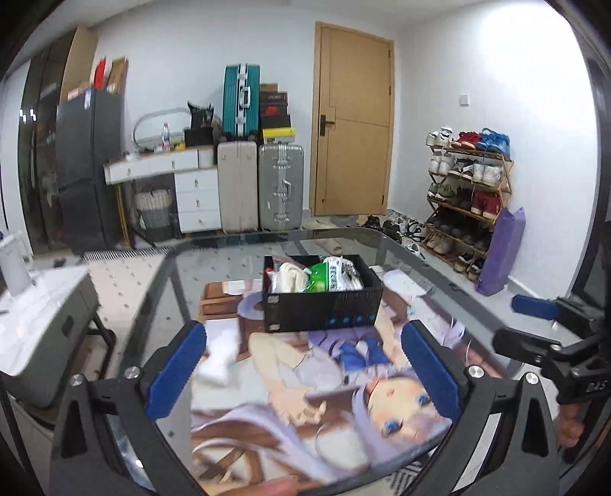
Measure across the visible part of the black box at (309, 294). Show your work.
True size ≈ 16.9 cm
Edge pixels: (263, 298), (382, 288)
Size in pixels = sqrt((382 - 263)^2 + (298 - 288)^2) = 119 px
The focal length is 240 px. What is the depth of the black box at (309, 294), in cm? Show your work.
Distance from the camera = focal length * true size / size in pixels = 240 * 16.9 / 119 = 34.1 cm
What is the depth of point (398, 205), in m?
2.451
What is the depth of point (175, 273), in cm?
53.2
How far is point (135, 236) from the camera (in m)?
1.778
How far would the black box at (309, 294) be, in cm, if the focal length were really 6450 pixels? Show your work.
Distance from the camera = focal length * true size / size in pixels = 6450 * 16.9 / 119 = 916.0 cm
